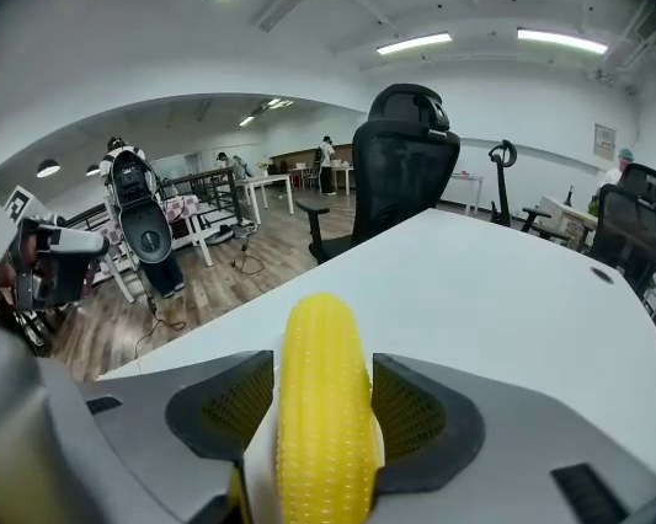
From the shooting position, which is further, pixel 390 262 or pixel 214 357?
pixel 390 262

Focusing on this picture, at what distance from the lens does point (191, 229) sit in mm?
2273

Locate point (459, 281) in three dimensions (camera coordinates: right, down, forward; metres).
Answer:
(0.171, 0.024, 0.215)

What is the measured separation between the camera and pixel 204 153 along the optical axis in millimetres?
4756

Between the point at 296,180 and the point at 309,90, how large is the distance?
3032mm

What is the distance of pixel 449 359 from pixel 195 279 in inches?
80.67

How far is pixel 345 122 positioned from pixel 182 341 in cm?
558.9

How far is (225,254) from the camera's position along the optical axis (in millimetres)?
2068

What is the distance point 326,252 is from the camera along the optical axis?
910 millimetres

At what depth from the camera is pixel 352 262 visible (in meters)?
0.28

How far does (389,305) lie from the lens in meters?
0.19

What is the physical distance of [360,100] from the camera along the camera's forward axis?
11.704 feet

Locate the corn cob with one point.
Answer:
(320, 448)

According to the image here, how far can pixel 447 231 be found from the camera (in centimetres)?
36.4

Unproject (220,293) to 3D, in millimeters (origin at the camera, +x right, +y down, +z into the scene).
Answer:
(-896, 263, 1418)

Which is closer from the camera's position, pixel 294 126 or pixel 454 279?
pixel 454 279

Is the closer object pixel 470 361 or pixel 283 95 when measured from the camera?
pixel 470 361

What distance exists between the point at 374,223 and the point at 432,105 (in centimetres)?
42.6
